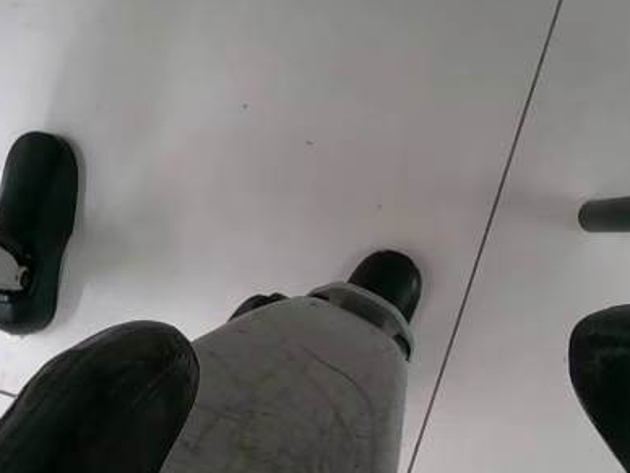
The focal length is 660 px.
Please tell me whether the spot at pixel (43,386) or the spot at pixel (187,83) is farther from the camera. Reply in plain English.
For the spot at pixel (43,386) versus the spot at pixel (187,83), the deeper object is the spot at pixel (187,83).
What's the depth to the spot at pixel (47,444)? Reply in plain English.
From where the picture was taken, the spot at pixel (47,444) is about 6.5 centimetres away.
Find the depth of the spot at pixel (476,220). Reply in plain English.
The z-distance from the camera to the spot at pixel (476,220) is 61.2 centimetres.
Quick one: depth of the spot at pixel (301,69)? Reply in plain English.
In this image, the depth of the spot at pixel (301,69) is roughly 61.6 centimetres.
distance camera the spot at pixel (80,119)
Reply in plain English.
The spot at pixel (80,119) has a depth from the camera of 62.6 centimetres.
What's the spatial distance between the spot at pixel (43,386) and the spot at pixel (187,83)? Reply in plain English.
The direct distance between the spot at pixel (43,386) and the spot at pixel (187,83) works out to 57.6 centimetres.
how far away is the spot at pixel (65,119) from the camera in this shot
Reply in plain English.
The picture puts the spot at pixel (65,119) at a depth of 62.7 centimetres.
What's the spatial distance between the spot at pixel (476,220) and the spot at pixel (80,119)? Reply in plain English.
From the spot at pixel (476,220) to the spot at pixel (80,119) it is 38.2 centimetres.
